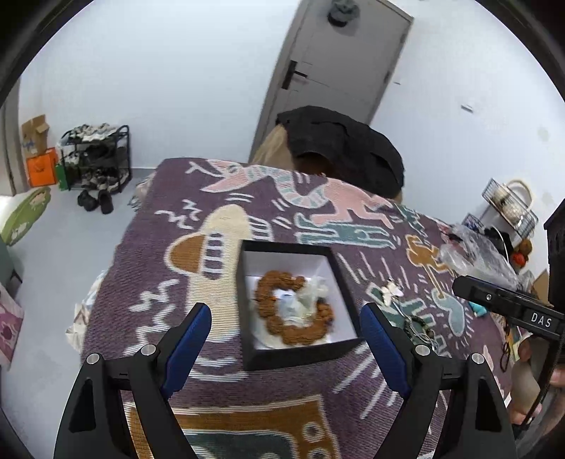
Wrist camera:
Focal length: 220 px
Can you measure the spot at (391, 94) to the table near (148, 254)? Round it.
187 cm
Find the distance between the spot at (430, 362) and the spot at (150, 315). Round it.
23 cm
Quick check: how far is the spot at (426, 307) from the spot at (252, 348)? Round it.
32 cm
